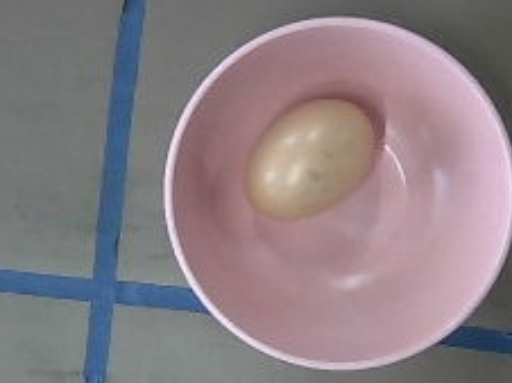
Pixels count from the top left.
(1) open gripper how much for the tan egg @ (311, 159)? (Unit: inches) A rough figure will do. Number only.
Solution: 2
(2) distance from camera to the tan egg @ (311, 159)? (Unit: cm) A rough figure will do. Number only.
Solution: 42
